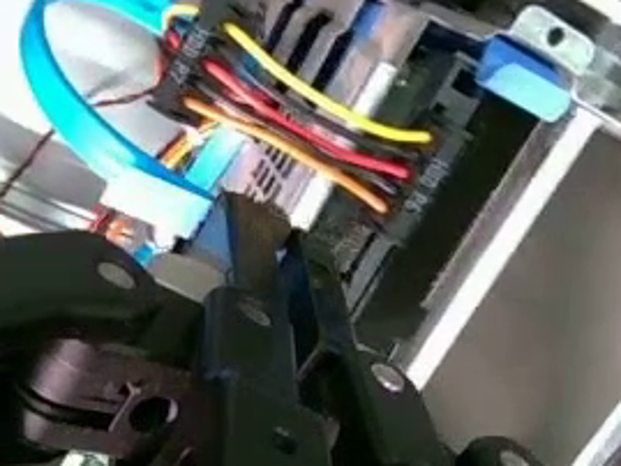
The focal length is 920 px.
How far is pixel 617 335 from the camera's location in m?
0.239

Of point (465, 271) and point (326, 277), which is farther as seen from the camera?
point (465, 271)

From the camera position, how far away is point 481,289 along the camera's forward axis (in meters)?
0.196

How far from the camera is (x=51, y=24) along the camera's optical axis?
1.002 feet

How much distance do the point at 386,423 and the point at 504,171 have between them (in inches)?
3.48

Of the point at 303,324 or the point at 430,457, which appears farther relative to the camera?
the point at 303,324

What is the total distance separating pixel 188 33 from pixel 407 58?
0.050m

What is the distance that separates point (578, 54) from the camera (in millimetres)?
178

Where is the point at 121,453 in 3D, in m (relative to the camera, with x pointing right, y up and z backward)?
(-0.023, -0.027, -0.110)

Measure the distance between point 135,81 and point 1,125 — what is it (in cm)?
4.9

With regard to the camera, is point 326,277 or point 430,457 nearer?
point 430,457

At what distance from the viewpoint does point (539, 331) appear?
0.272 m

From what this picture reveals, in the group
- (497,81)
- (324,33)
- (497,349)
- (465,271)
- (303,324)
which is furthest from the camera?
(497,349)

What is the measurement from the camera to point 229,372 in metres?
0.102

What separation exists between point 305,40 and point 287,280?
109 mm

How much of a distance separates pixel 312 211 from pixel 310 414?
94 millimetres

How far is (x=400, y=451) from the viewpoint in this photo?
109 mm

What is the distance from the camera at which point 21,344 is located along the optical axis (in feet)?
0.312

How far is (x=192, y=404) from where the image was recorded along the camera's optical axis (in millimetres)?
100

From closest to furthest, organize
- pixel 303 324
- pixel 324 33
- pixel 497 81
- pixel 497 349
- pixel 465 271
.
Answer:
pixel 303 324, pixel 497 81, pixel 465 271, pixel 324 33, pixel 497 349

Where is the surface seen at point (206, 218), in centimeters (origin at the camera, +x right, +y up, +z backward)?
(-1.8, 0.2, -15.4)

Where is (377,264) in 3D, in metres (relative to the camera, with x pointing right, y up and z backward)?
(0.013, -0.007, -0.190)

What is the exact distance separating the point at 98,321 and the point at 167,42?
0.090 metres
